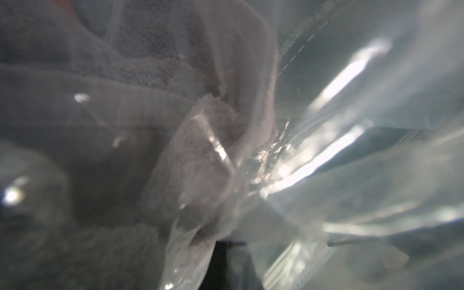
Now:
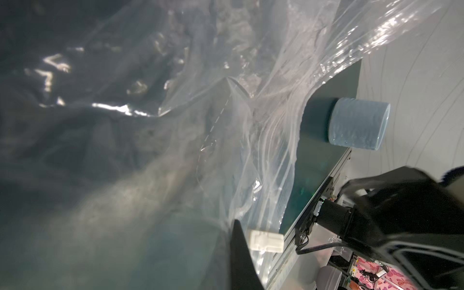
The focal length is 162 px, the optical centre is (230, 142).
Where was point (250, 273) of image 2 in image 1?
on the gripper
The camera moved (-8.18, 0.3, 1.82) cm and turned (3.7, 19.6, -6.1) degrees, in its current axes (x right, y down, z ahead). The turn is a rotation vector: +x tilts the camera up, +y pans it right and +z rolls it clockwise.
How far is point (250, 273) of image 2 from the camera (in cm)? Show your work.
Match in image 1: it moves with the camera, so can't triangulate
Estimated depth ≈ 6.2 cm
